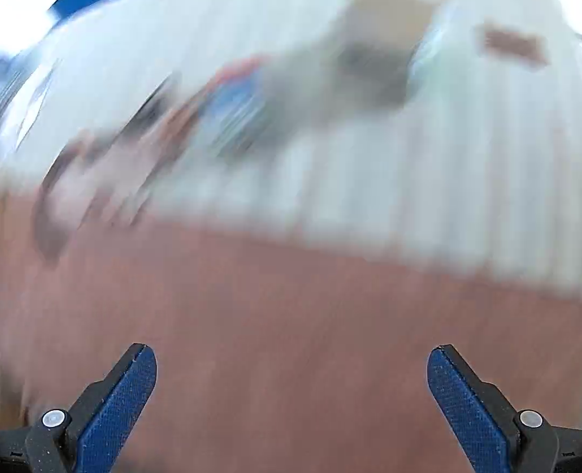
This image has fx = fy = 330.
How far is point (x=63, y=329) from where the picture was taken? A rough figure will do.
Point (x=63, y=329) sits about 13 inches away.

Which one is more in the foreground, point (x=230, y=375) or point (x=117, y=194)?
Looks like point (x=230, y=375).

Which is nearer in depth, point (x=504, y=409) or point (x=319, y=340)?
It's point (x=504, y=409).

